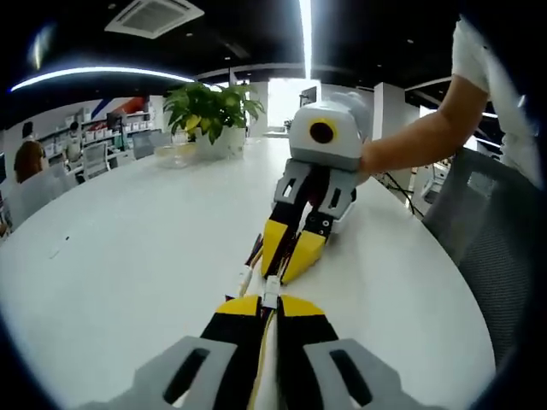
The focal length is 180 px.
| closer to camera (the large white round table @ (128, 256) vs the spot at pixel (227, 307)) | the spot at pixel (227, 307) |
| farthest of the small white connector @ (270, 293) and the potted green plant @ (209, 115) | the potted green plant |
| distance from the small white connector @ (270, 293) to the potted green plant @ (209, 115) | 22in |
| the spot at pixel (205, 93) ↔ the large white round table @ (128, 256) distance | 22in |
| the spot at pixel (156, 116) depth value | 184in |
| distance from camera to the spot at pixel (404, 270) | 6in |
| depth of the spot at pixel (268, 183) | 15in |
